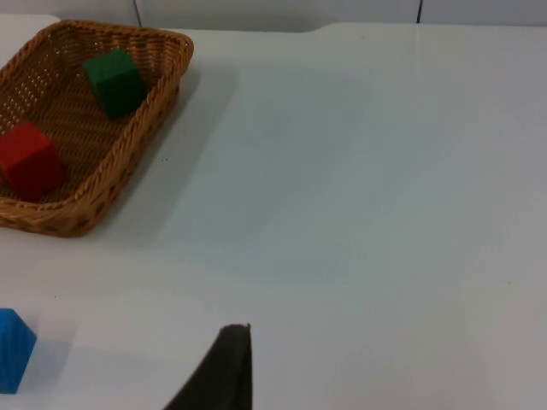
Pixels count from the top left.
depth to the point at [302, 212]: 50.4 cm
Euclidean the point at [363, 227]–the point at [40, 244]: 30.5 cm
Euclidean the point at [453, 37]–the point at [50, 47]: 49.9 cm
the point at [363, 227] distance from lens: 48.9 cm
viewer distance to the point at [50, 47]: 62.1 cm
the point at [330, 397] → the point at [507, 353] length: 14.1 cm
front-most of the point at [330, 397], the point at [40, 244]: the point at [330, 397]
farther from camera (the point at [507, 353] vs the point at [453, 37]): the point at [453, 37]
